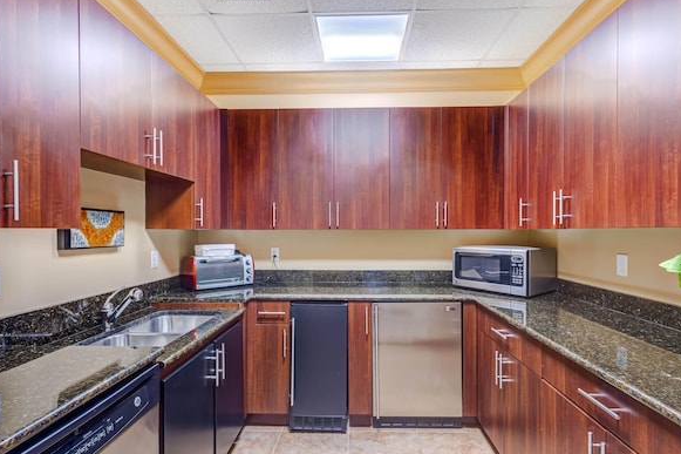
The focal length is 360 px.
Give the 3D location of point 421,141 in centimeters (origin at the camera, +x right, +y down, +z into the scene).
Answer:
(61, -64, 267)

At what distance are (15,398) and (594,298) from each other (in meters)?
2.68

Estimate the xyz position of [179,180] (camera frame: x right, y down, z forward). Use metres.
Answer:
(-1.01, -0.29, 2.28)

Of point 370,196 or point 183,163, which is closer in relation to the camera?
point 183,163

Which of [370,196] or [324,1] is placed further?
[370,196]

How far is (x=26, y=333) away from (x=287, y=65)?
2.29 m

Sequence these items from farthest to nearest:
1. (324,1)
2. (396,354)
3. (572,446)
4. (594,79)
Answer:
1. (396,354)
2. (324,1)
3. (594,79)
4. (572,446)

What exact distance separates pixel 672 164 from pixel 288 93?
2546 mm

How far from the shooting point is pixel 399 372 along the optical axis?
239 centimetres

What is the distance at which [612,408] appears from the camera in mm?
1105

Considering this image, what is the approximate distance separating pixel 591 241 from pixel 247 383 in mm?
2409

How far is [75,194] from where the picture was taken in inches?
51.3

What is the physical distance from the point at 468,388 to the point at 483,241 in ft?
3.89

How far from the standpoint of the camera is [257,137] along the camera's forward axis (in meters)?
2.74

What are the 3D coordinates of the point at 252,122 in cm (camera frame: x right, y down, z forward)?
(-66, -79, 274)

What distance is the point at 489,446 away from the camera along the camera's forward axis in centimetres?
221

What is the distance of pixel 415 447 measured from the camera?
7.27 ft

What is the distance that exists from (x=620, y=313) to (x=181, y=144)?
263 cm

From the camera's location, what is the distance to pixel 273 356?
243cm

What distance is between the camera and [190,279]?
266 cm

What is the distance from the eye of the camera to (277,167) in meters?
2.72

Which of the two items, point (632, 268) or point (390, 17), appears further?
point (390, 17)

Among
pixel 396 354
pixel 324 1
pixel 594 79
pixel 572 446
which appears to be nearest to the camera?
pixel 572 446
